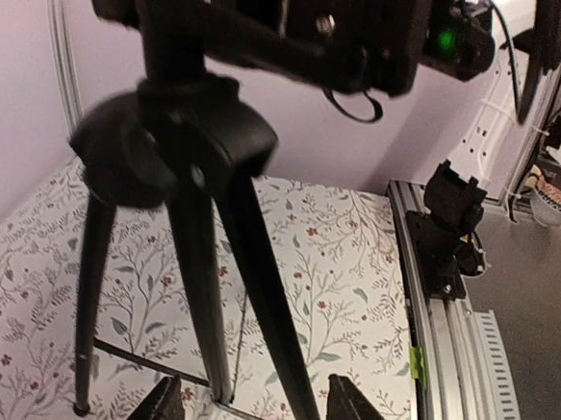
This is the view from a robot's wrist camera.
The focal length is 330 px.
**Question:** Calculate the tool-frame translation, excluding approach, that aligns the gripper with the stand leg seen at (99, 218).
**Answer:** 6.1 cm left, then 3.8 cm up

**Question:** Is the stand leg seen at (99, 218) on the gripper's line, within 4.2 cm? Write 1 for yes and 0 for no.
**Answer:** 0

